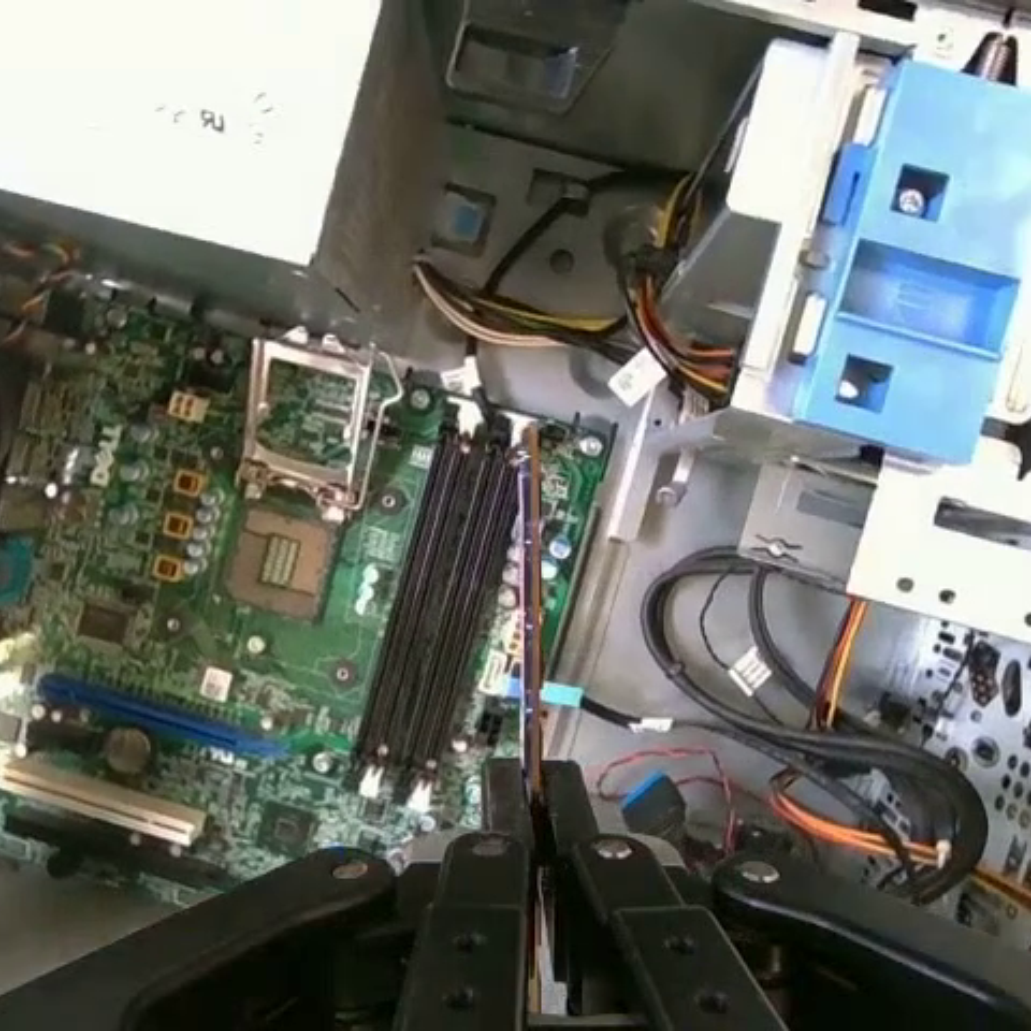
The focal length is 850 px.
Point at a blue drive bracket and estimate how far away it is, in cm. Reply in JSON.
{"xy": [933, 209], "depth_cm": 18.8}
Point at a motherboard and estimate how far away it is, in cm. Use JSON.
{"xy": [254, 557], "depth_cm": 35.4}
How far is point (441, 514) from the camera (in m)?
0.345
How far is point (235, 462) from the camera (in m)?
0.354
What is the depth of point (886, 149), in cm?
18.6
